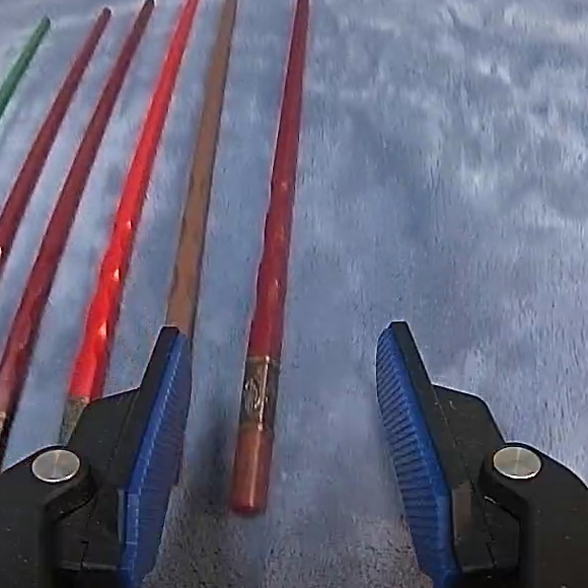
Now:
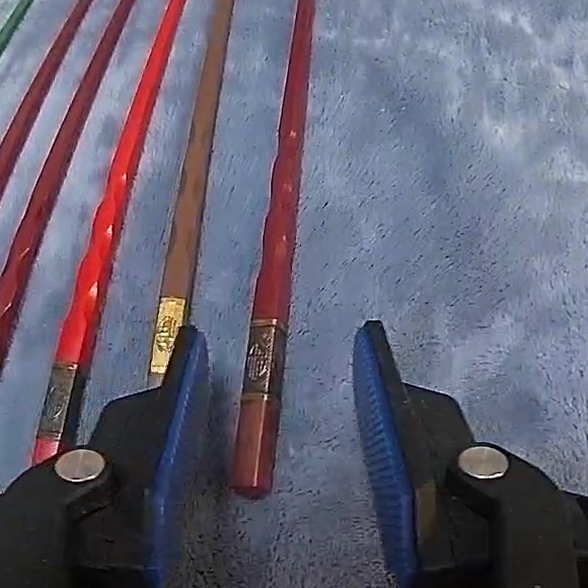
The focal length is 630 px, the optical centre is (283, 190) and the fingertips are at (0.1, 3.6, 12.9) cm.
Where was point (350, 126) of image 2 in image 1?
[337, 176]
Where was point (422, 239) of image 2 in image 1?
[402, 282]
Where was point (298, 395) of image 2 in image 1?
[289, 425]
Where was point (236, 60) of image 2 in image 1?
[231, 111]
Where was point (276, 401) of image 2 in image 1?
[269, 430]
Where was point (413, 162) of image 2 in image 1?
[394, 210]
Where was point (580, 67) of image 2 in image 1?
[554, 114]
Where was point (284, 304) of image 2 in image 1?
[276, 342]
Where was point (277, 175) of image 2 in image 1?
[270, 222]
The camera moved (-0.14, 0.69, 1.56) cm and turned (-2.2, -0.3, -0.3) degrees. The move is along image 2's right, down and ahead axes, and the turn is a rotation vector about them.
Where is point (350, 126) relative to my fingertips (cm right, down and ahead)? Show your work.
Same point in image 1: (337, 176)
Lens distortion: small
Without the rotation = (337, 176) rotated by (2.2, 0.3, 0.3) degrees = (341, 152)
Disparity in y = 152 - 126 = 26 px
Pixels from centre = 152 - 190 = -38 px
Depth = (focal length * move down - pixels from centre * move ahead) / disparity = (630 * 0.69 - (-38) * 1.56) / 26 = (434.7 - (-59.28)) / 26 = 493.98 / 26 = 19.0 cm
Right of the camera = (x - centre x) * depth / focal length = (350 - 283) * 19.0 / 630 = 2.0 cm
Down from the camera = (y - centre y) * depth / focal length = (126 - 190) * 19.0 / 630 = -1.9 cm
From the fingertips = (right, down, depth) - fingertips = (2.0, -1.9, 19.0) - (0.1, 3.6, 12.9) = (1.9, -5.5, 6.1) cm
Between the fingers? no
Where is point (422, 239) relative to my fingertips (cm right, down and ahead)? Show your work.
Same point in image 1: (402, 282)
Lens distortion: too large to triangulate
Depth by eye: about 15.6 cm
Right of the camera = (x - centre x) * depth / focal length = (422 - 283) * 15.6 / 630 = 3.4 cm
Down from the camera = (y - centre y) * depth / focal length = (239 - 190) * 15.6 / 630 = 1.2 cm
From the fingertips = (right, down, depth) - fingertips = (3.4, 1.2, 15.6) - (0.1, 3.6, 12.9) = (3.3, -2.4, 2.7) cm
Between the fingers? no
